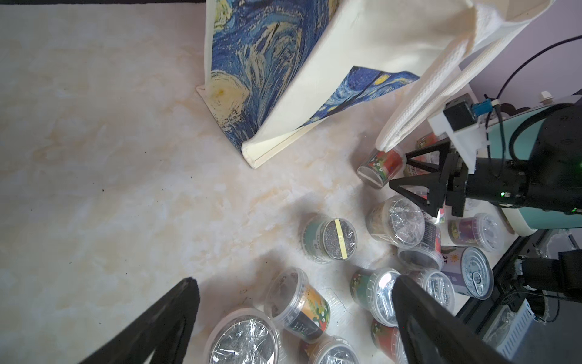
Which way is the tipped red jar from the gripper, left or right?
right

Still short of the tipped red jar after the jaws advance 26 inches straight ahead? Yes or no?
no

